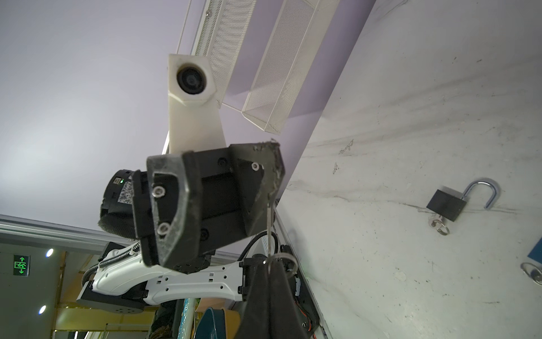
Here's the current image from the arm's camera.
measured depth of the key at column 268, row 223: 12cm
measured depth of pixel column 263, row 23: 51cm
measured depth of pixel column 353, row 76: 51cm
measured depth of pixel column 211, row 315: 65cm
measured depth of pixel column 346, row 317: 34cm
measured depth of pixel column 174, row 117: 15cm
